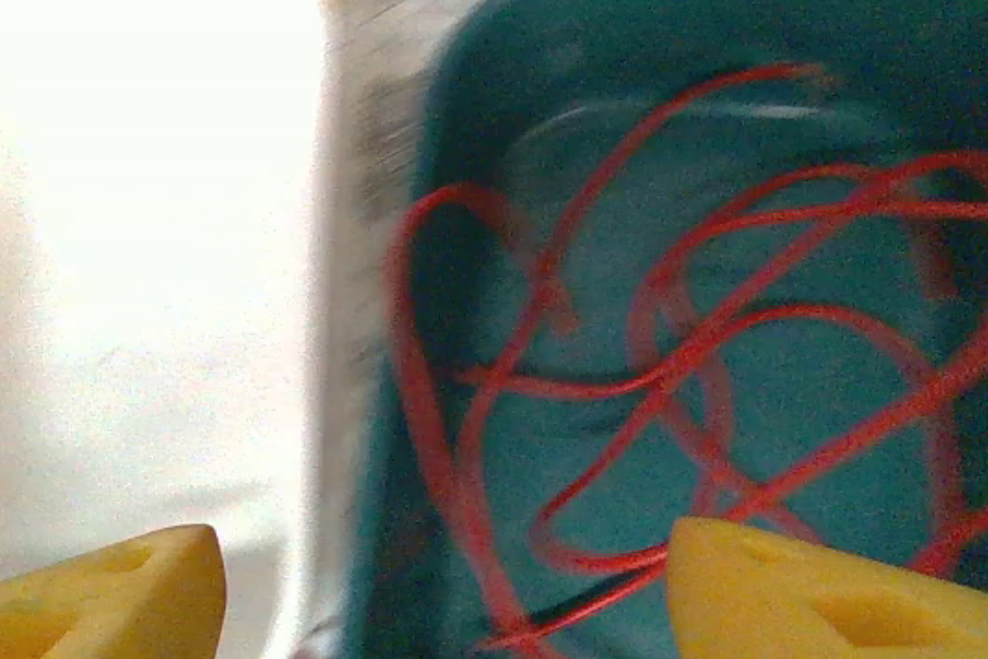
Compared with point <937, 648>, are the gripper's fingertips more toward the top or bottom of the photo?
The gripper's fingertips are nearer the top of the photo than point <937, 648>.
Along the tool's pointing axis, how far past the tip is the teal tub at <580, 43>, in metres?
Around 0.16 metres forward.
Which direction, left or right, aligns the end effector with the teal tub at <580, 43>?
Right.
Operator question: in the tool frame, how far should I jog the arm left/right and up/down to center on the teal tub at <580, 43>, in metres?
The gripper should go 0.04 metres right and 0.04 metres up.
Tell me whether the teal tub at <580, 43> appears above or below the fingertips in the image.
The teal tub at <580, 43> appears above the fingertips in the image.
